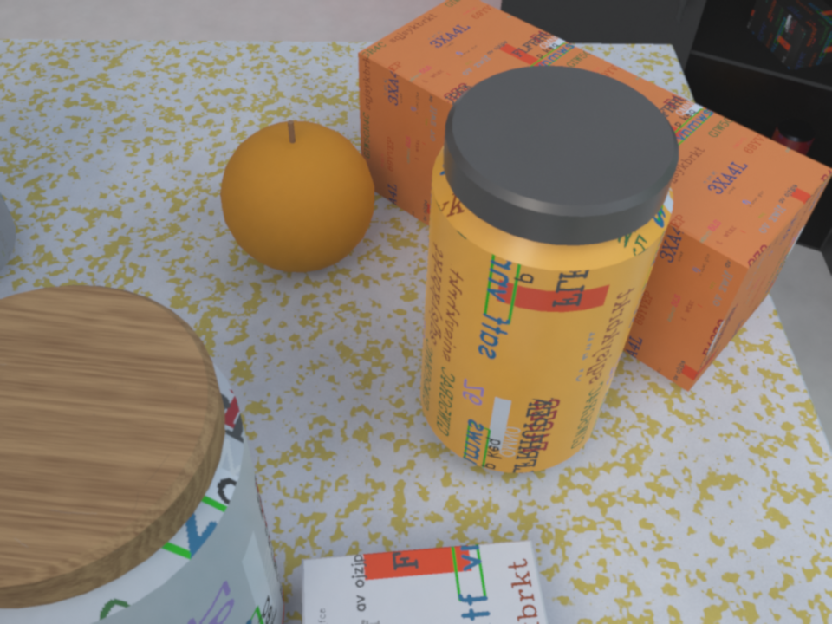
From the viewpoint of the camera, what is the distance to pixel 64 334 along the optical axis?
0.198 metres

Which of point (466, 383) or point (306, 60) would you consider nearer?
point (466, 383)

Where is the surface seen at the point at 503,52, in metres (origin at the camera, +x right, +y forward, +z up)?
(0.039, 0.374, 0.115)

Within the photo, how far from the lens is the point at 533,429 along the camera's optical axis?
0.297 metres

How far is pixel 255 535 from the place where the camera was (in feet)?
0.730

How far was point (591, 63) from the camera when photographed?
0.371 m

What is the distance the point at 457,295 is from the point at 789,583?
0.538 feet

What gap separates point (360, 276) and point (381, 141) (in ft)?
0.214

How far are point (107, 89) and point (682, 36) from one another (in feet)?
3.471

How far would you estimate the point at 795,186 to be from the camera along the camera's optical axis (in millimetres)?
322

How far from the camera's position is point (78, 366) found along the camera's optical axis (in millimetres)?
192

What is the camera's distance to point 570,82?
0.841ft

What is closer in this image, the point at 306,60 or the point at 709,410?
the point at 709,410

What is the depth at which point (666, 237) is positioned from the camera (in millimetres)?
313

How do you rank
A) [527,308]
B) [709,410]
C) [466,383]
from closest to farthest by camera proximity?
[527,308] < [466,383] < [709,410]

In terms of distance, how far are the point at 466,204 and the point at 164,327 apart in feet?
0.294

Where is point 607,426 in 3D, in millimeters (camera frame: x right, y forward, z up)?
(78, 343, -47)

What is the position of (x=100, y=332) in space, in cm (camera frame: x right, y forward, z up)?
(-7.4, 19.9, -0.5)

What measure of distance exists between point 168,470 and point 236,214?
19.6cm

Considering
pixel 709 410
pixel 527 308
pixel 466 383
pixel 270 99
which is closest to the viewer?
pixel 527 308

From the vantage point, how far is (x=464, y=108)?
9.71 inches

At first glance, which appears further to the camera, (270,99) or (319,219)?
(270,99)
